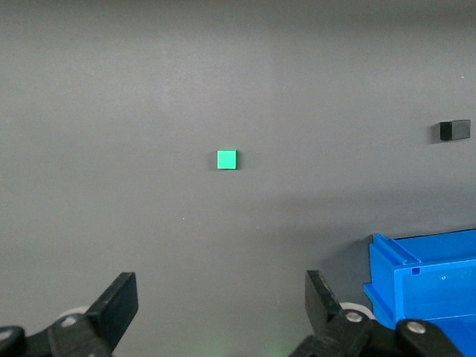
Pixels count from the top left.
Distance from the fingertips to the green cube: 415 mm.
